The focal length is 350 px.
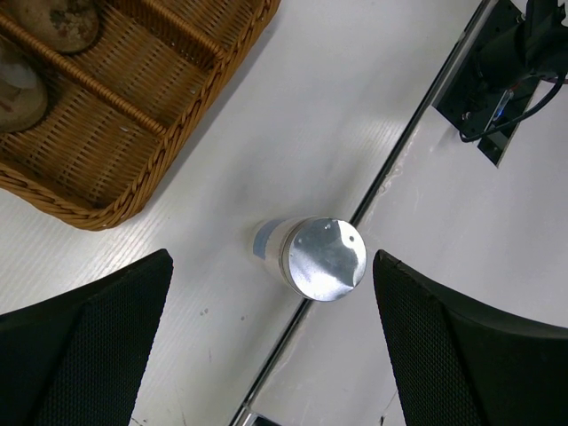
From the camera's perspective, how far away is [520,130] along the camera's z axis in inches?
18.70

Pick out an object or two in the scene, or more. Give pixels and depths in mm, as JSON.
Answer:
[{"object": "jar", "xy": [324, 259], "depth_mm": 232}]

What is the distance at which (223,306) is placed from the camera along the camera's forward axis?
36.0 cm

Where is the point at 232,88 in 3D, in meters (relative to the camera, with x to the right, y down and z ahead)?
(-0.055, -0.135, 0.368)

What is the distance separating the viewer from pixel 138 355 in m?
0.115

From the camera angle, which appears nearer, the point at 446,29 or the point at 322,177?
the point at 322,177

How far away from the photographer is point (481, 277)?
0.449 m

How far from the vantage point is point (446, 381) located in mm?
80

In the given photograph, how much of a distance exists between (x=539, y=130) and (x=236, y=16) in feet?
1.428

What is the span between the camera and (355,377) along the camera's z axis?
395 millimetres

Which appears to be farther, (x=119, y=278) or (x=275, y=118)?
(x=275, y=118)

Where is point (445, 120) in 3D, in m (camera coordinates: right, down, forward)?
(0.203, -0.121, 0.438)

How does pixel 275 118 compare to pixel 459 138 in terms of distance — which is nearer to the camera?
pixel 275 118

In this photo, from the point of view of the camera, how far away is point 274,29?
38.2 cm

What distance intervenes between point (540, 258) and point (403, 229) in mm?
226

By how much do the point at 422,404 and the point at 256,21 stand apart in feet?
1.063

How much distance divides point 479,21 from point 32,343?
570 millimetres

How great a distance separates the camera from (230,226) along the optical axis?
1.193 ft
